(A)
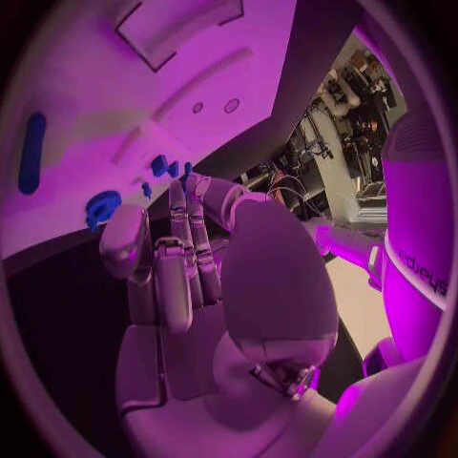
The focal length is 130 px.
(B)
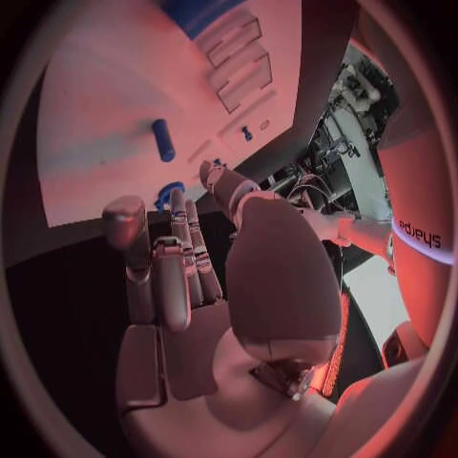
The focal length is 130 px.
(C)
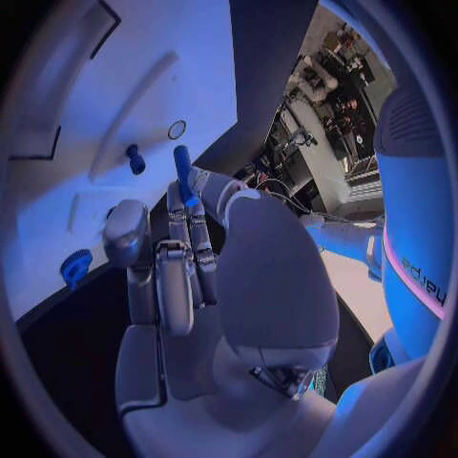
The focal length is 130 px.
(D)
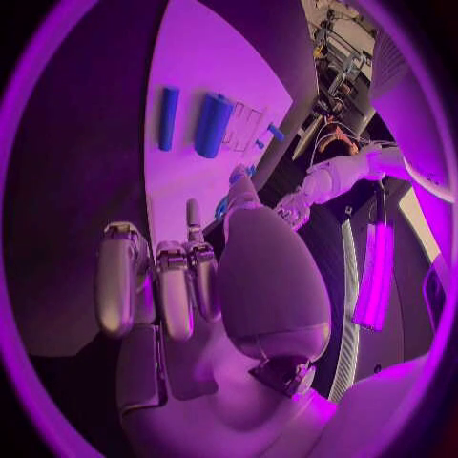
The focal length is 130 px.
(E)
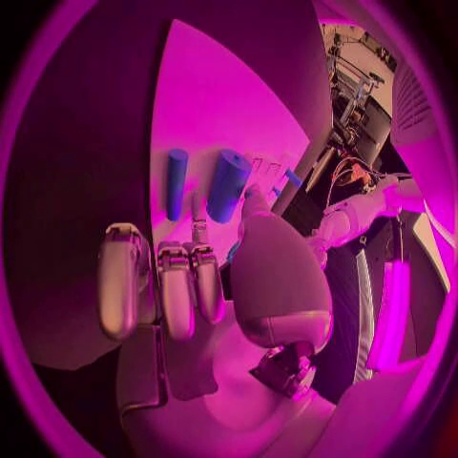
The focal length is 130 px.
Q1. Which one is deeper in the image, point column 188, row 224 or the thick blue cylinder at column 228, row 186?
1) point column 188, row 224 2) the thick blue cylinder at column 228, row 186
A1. 1

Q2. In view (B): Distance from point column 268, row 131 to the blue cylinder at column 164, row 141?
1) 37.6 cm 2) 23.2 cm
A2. 2

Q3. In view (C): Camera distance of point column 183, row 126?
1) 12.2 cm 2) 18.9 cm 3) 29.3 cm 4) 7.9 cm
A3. 1

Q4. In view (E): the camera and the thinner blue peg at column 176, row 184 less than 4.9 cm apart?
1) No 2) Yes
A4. 1

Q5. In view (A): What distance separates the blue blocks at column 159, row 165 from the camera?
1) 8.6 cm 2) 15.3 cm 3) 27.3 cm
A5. 2

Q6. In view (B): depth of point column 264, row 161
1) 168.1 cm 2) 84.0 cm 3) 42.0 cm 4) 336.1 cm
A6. 3

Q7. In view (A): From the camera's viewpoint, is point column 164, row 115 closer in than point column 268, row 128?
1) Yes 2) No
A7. 1

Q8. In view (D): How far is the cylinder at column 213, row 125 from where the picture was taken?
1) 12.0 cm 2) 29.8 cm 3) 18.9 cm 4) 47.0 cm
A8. 1

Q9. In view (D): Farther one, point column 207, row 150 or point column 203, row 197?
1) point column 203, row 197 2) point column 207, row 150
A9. 1

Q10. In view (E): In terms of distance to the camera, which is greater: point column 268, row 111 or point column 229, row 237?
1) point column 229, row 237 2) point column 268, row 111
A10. 1

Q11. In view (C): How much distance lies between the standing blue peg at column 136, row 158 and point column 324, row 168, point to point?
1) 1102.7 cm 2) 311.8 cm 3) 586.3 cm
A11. 2

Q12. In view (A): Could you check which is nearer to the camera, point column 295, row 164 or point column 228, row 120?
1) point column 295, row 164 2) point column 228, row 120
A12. 2

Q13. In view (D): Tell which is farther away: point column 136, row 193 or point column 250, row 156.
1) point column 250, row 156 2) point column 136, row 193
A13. 1

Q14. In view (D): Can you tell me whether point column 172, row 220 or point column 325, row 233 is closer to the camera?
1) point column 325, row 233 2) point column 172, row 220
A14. 2

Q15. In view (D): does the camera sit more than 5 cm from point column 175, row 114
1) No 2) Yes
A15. 2

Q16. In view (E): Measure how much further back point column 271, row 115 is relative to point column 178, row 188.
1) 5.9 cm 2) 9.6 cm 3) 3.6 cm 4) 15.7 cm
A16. 3

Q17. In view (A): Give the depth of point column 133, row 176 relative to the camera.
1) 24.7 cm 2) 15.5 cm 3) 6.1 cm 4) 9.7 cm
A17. 2

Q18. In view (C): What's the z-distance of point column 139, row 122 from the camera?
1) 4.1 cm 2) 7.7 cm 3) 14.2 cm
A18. 2

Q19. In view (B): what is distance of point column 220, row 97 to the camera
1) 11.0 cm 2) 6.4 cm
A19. 1

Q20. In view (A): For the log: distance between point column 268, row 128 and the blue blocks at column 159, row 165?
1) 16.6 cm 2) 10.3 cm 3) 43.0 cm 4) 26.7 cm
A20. 4

